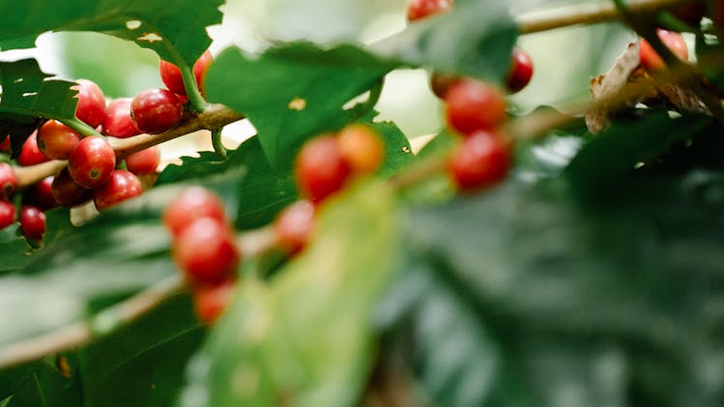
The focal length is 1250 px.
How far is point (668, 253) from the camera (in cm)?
25.4
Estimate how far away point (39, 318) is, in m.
0.252
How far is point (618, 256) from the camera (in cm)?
25.2
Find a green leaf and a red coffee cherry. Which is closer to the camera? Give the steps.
Green leaf: at (50, 8), depth: about 31.3 cm
Red coffee cherry: at (207, 251), depth: about 26.4 cm
Comparison: 26.4 < 31.3
Closer: red coffee cherry
